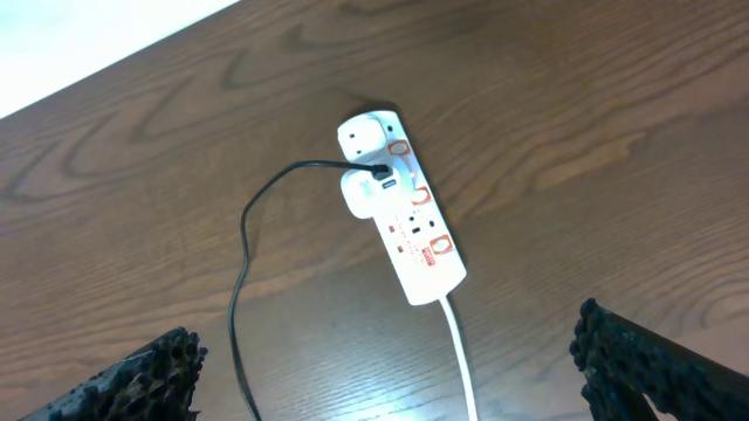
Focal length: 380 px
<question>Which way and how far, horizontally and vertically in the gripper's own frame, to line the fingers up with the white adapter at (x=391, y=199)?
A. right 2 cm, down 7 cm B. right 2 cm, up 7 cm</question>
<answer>A.</answer>
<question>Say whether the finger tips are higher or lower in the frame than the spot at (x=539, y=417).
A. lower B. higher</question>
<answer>B.</answer>
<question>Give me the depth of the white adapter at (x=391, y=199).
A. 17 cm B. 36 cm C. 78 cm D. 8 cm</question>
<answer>B.</answer>
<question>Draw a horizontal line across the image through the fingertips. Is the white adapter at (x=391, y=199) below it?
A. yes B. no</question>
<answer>B.</answer>
